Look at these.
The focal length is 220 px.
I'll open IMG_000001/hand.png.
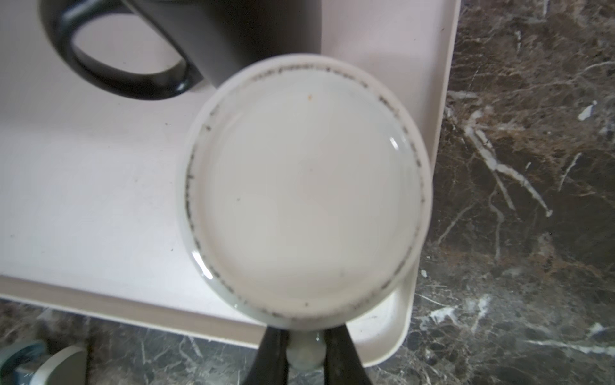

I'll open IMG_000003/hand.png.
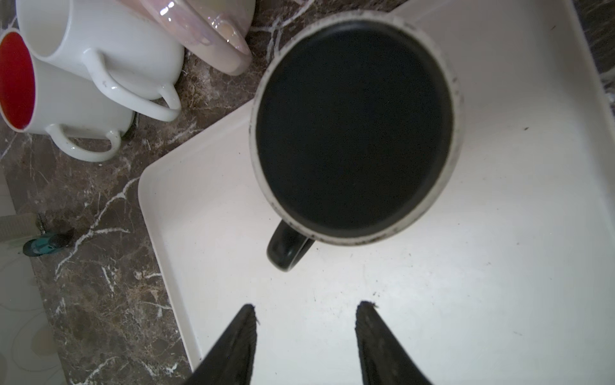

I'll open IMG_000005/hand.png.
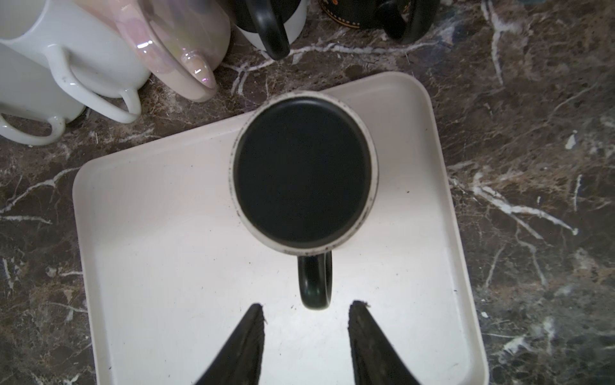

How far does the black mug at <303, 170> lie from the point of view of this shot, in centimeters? 11.1 cm
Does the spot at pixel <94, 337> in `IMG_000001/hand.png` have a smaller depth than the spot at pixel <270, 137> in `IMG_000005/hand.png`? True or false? false
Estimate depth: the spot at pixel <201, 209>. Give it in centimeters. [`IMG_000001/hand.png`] 6.3 cm
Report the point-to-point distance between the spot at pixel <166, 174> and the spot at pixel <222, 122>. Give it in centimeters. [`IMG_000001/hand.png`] 12.5 cm
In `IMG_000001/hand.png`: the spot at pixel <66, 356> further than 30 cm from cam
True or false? false
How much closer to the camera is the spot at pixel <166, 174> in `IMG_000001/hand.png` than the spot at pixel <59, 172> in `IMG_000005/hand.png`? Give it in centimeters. 10.6 cm
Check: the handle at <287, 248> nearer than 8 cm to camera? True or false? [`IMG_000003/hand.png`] false
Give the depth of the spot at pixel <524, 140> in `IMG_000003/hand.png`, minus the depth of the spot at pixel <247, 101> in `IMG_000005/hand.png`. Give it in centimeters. -8.9 cm
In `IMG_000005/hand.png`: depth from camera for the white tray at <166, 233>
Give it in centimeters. 23.3 cm
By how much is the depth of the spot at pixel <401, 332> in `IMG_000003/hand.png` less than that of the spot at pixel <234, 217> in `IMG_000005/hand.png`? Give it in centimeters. 4.8 cm
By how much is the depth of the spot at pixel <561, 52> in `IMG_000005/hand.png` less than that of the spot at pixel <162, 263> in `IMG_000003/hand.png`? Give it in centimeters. 7.5 cm
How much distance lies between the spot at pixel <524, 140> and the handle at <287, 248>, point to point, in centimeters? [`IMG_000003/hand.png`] 15.9 cm
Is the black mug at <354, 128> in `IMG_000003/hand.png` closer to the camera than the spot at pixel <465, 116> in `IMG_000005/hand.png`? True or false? true
